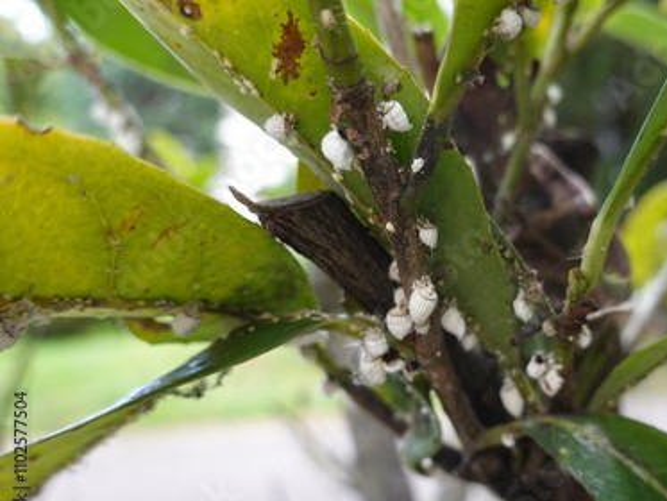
What's the depth to the green leaf at x=469, y=253, in m?
~0.12 m
Quick one: depth of point x=562, y=346, in m?
~0.13 m
Guess how far point x=362, y=127 is from the lens. In m, please.
~0.11 m
What is the depth value of point x=344, y=220, in m?
~0.12 m
does point x=126, y=181 sit further than 0.3 m away from the lens
no
